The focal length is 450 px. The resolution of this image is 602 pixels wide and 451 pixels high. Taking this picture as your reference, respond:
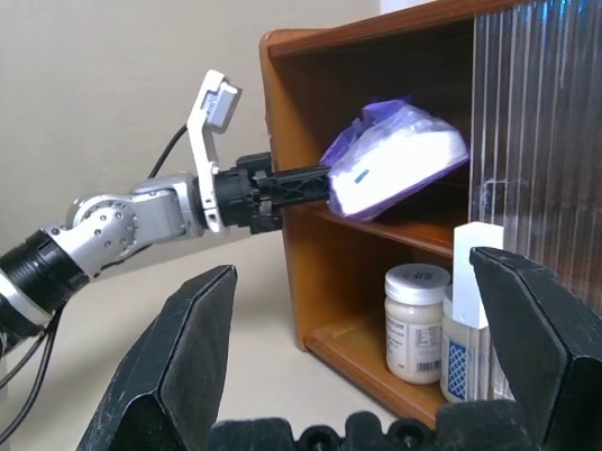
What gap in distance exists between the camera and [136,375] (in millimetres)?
69

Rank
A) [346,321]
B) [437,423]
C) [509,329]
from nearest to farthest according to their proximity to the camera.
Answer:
[437,423] < [509,329] < [346,321]

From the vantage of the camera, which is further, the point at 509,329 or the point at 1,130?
the point at 1,130

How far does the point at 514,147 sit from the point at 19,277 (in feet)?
1.026

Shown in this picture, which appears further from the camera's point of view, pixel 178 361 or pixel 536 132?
pixel 536 132

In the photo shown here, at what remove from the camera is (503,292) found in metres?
0.091

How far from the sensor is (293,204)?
35.8cm

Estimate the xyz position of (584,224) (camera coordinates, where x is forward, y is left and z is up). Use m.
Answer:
(0.206, -0.133, 0.000)

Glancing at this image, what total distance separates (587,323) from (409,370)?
0.291m

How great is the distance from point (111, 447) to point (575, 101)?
22.5cm

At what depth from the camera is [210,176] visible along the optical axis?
0.350 metres

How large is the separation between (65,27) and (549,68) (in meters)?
0.724

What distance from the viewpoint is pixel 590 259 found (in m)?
0.207

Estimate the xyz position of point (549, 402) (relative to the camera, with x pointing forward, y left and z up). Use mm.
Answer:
(70, -40, -29)

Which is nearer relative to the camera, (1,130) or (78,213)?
(78,213)

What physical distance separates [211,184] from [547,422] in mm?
307

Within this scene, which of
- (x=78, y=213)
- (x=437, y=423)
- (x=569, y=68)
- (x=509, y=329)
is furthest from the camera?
(x=78, y=213)

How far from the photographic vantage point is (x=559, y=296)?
7.9cm

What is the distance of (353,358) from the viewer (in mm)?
385

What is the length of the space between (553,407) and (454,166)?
23.5 cm

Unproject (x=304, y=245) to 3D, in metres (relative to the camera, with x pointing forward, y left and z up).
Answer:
(0.408, -0.004, -0.019)

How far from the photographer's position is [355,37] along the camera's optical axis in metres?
0.283

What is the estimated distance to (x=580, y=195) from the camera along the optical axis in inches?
8.11
